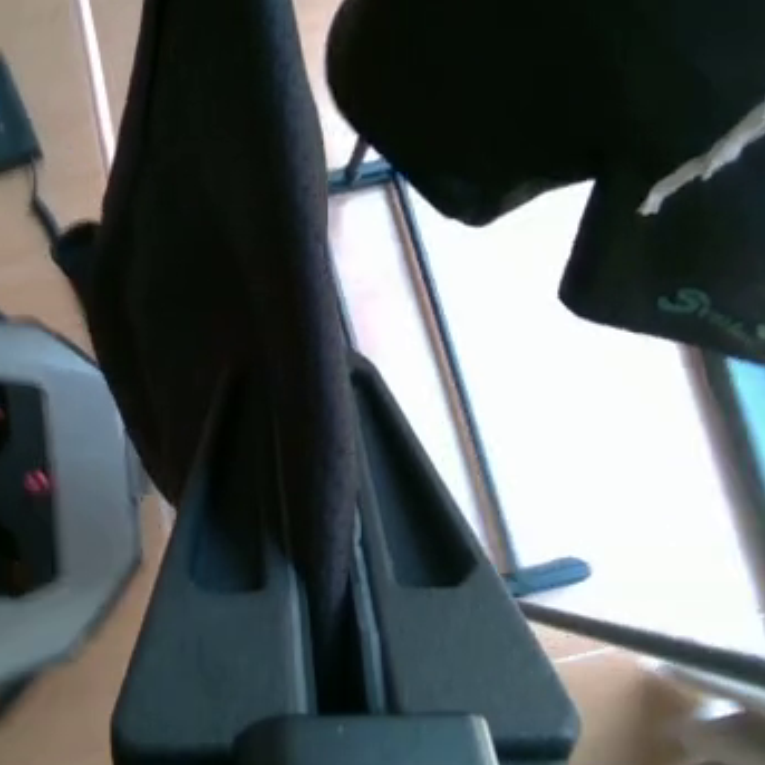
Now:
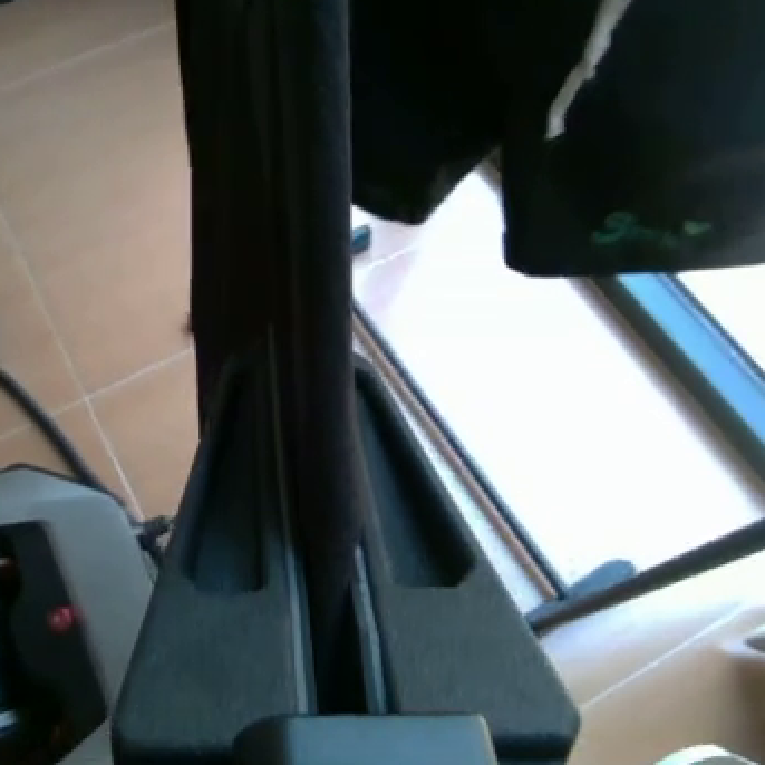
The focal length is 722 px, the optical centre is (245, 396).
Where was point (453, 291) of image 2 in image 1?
[521, 243]
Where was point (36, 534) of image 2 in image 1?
[31, 396]
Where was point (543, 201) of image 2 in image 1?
[615, 259]
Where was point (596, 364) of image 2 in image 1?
[637, 363]
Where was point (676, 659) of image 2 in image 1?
[598, 659]
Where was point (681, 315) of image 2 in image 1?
hidden
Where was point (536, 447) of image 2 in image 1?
[544, 429]
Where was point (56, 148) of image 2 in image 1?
out of view
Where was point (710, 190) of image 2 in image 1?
out of view
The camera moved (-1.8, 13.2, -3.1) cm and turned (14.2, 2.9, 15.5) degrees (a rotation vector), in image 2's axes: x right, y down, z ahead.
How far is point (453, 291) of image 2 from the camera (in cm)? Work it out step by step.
Match in image 1: (521, 243)
Lens distortion: small
With the camera's turn undone = (521, 243) rotated by (-14.2, -2.9, -15.5) degrees = (447, 363)
Parallax in y = 363 - 291 = 72 px
Pixels from centre = 363 - 396 = -33 px
Depth = (focal length · move down - pixels from centre · move ahead) / parallax = (722 · 13.2 - (-33) · (-3.1)) / 72 = (9530.4 - 102.3) / 72 = 9428.1 / 72 = 130.9 cm
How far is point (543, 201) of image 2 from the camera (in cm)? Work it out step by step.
Match in image 1: (615, 259)
Lens distortion: small
With the camera's turn undone = (615, 259) rotated by (-14.2, -2.9, -15.5) degrees = (536, 355)
Parallax in y = 355 - 201 = 154 px
Pixels from centre = 355 - 396 = -41 px
Depth = (focal length · move down - pixels from centre · move ahead) / parallax = (722 · 13.2 - (-41) · (-3.1)) / 154 = (9530.4 - 127.1) / 154 = 9403.3 / 154 = 61.1 cm
